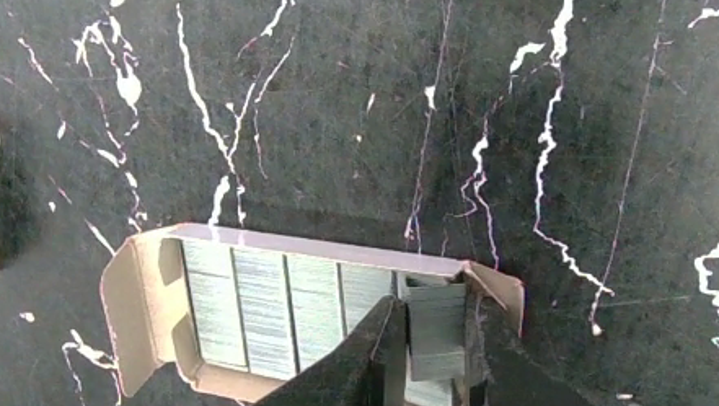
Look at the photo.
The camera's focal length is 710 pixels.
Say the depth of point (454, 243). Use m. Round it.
approx. 0.15 m
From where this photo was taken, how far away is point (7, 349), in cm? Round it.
approx. 22 cm
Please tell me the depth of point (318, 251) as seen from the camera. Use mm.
approx. 155 mm
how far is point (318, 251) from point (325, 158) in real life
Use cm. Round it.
approx. 2 cm
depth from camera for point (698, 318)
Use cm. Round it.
approx. 13 cm
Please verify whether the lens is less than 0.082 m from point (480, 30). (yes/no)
no
